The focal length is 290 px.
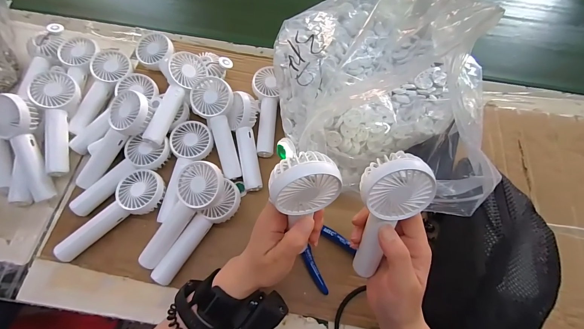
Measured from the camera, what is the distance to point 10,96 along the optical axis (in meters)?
0.366

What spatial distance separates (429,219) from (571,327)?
8.02 inches

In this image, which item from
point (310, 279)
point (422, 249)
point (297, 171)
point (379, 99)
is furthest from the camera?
point (310, 279)

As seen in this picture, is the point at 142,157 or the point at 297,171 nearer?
the point at 297,171

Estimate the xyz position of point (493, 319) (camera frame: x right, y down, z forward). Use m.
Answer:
(0.204, 0.156, 0.293)

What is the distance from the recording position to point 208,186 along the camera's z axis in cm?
34.8

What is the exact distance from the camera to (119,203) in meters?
0.367

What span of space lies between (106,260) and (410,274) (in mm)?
360

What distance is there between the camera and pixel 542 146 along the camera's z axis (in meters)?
0.449

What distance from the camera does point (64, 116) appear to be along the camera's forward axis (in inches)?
15.83

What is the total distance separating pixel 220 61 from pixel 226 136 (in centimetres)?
13.2

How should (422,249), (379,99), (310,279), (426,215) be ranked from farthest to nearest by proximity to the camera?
1. (426,215)
2. (310,279)
3. (379,99)
4. (422,249)

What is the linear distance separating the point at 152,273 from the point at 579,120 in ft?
2.269

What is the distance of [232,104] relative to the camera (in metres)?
0.409

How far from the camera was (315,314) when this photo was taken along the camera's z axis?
352 millimetres

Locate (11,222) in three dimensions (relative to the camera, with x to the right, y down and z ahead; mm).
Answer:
(-369, 76, 382)

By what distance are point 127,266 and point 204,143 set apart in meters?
0.184

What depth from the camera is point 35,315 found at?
2.012ft

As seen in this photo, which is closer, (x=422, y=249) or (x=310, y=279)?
(x=422, y=249)

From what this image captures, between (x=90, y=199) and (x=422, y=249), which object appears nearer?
(x=422, y=249)

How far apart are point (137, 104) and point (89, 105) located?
0.361 feet

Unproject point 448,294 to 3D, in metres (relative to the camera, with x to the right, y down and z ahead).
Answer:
(0.177, 0.147, 0.328)

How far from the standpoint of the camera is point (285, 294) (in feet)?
1.169
